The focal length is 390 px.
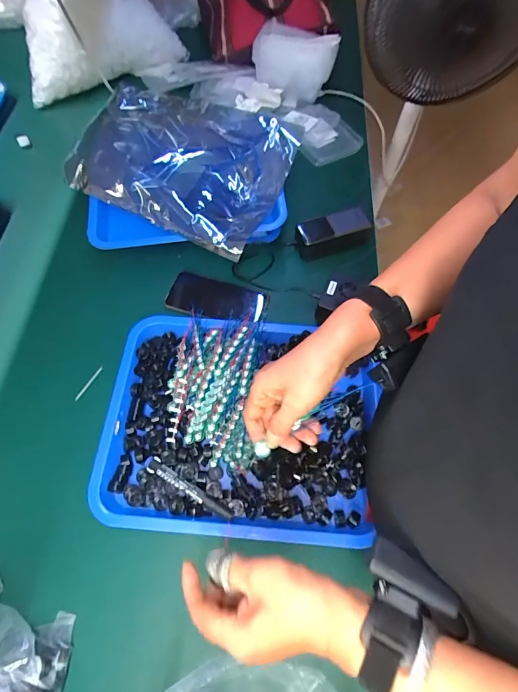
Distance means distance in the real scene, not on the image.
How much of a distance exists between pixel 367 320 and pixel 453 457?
149mm

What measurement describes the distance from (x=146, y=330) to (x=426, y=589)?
0.477 m

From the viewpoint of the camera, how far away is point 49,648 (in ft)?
1.417

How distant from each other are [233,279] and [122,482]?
36.1cm

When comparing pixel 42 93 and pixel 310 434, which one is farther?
pixel 42 93

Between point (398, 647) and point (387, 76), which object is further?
point (387, 76)

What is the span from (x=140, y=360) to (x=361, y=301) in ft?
1.159

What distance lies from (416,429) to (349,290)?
0.358 metres

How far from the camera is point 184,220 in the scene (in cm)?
62.4

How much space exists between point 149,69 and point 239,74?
192 millimetres

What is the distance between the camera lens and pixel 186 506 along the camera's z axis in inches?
19.74

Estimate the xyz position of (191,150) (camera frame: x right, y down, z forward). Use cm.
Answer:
(-11.3, -32.5, 64.8)

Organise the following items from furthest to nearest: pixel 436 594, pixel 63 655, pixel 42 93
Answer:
pixel 42 93 → pixel 63 655 → pixel 436 594

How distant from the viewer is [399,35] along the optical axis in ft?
2.194

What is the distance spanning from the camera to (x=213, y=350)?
1.886 feet

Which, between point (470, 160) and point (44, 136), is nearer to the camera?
point (44, 136)

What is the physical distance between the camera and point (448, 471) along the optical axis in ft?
0.861

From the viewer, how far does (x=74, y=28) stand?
1067 mm

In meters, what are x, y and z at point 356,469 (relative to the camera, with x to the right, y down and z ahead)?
(0.131, 0.165, 0.522)

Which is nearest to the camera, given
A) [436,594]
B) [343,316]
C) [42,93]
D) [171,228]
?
[436,594]

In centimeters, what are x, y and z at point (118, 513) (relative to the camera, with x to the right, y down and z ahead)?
(-17.5, 20.9, 48.5)

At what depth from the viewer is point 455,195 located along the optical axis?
1.685 meters

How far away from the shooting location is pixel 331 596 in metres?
0.284
